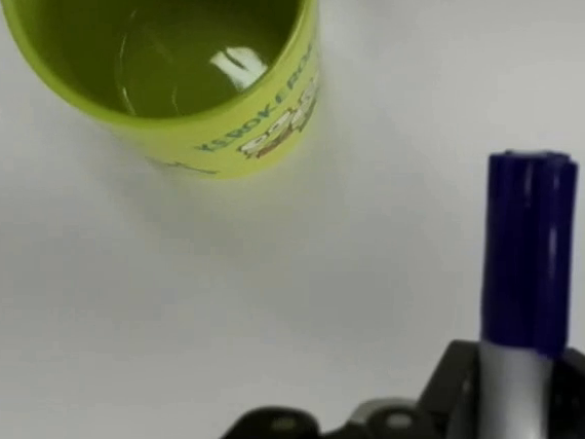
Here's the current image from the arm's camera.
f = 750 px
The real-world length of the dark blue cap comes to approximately 0.039 m.
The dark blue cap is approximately 0.017 m in width.
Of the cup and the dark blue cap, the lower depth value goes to the dark blue cap.
